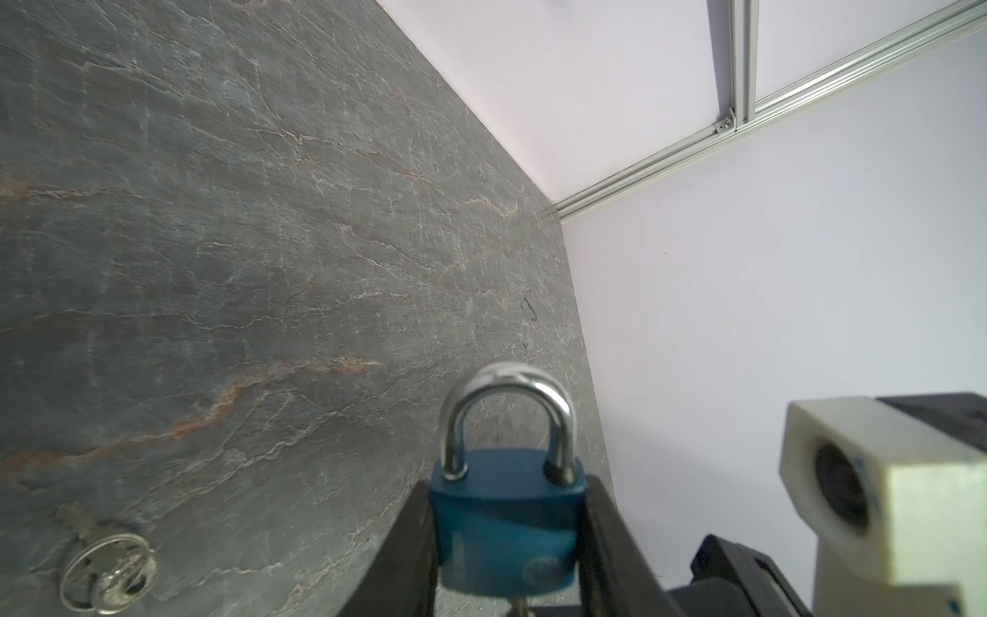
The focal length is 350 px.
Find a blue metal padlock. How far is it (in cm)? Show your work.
Pixel: (509, 497)
Opposite edges: (433, 471), (586, 488)
Span in the image = sqrt((586 - 433)^2 + (488 - 471)^2) = 154 px
Actual span ≈ 3.6 cm
Distance = focal length * actual span / span in the image = 350 * 3.6 / 154 = 8.2 cm
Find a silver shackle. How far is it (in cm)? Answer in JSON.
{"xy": [501, 376], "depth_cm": 7.4}
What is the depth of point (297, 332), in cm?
21.9
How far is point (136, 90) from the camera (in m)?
0.184
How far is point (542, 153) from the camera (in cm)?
69.8
